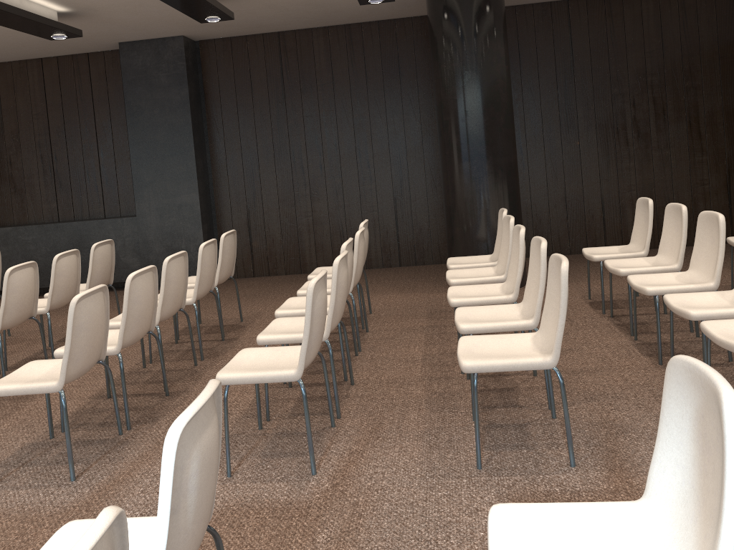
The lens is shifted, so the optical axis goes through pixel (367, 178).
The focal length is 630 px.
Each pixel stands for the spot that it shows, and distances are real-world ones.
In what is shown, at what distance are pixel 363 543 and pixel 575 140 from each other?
6.28 metres

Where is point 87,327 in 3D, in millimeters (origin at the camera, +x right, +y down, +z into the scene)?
(-1431, 767, 3219)

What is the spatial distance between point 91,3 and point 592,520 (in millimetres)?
6052

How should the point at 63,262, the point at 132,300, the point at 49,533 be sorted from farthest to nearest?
the point at 63,262
the point at 132,300
the point at 49,533

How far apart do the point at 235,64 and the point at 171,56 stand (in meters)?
0.80

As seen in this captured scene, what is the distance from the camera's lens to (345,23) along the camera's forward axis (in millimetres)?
7946

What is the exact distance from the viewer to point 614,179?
7.76m

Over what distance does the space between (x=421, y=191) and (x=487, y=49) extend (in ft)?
7.84

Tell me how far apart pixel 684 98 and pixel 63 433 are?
24.0 feet

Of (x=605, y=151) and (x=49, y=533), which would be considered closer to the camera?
(x=49, y=533)

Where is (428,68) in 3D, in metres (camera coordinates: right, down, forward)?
(0.77, -1.38, 7.92)

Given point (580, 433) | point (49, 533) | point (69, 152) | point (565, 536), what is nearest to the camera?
point (565, 536)

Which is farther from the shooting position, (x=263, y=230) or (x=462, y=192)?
(x=263, y=230)

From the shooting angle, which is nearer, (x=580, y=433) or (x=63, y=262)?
(x=580, y=433)

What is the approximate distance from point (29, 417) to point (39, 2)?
3783 millimetres

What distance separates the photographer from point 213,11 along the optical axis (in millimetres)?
5821

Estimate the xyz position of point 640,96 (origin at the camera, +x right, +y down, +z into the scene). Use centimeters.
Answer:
(335, -100, 769)

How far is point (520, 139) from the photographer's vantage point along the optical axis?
785cm

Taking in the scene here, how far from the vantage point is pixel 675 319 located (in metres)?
4.82

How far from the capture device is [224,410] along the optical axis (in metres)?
2.98

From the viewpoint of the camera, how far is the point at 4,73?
27.8 feet

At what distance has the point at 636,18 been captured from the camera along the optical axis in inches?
301

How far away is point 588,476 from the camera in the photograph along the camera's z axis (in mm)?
2701
